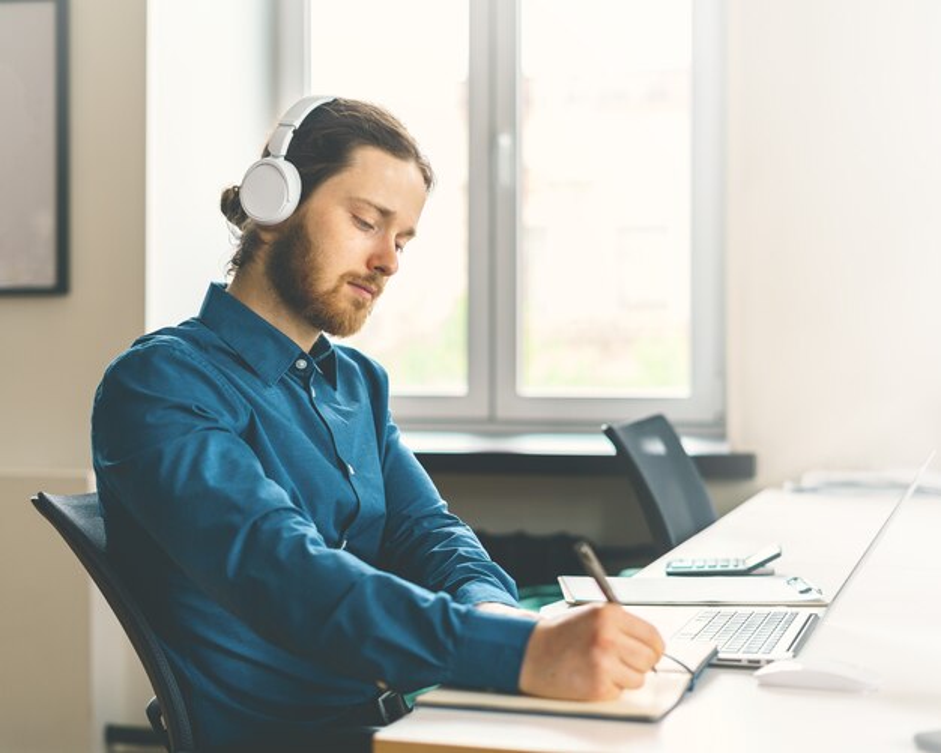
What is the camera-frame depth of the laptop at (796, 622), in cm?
134.4
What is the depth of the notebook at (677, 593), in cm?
156.1
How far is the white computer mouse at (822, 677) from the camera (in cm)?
111.0
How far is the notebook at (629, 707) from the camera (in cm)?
106.7
